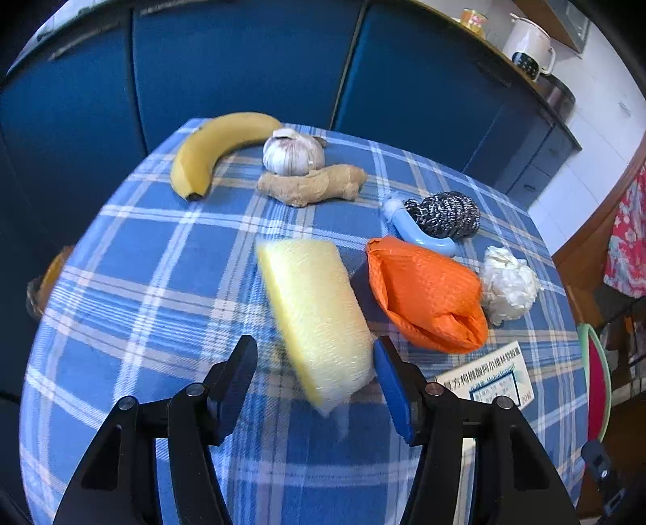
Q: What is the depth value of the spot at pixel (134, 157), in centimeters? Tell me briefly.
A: Approximately 34.8cm.
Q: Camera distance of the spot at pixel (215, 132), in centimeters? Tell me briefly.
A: Approximately 18.6cm.
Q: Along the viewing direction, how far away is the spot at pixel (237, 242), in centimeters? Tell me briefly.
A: It's roughly 16.1cm from the lens.
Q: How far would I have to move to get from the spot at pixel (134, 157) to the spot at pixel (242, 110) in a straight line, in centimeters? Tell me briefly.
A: I'd say 23.1cm.
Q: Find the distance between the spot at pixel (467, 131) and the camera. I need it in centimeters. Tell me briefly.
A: Close to 50.3cm.
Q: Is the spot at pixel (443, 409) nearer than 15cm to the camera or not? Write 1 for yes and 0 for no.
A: 1
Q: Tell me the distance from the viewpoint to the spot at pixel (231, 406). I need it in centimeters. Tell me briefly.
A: Close to 7.5cm.
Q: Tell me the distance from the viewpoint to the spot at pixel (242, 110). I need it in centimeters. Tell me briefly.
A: About 36.3cm.
